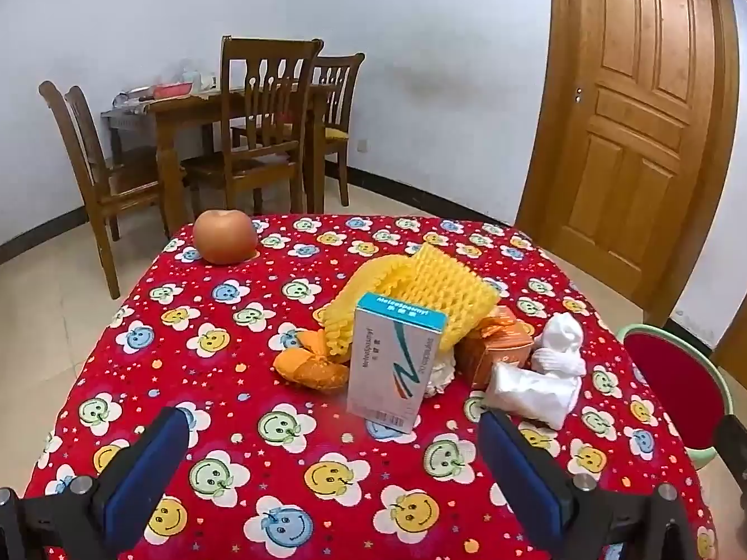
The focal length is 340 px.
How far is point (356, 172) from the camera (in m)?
2.250
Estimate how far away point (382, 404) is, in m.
0.216
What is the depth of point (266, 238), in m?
0.444
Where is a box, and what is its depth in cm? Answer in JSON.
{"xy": [394, 336], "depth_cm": 18.5}
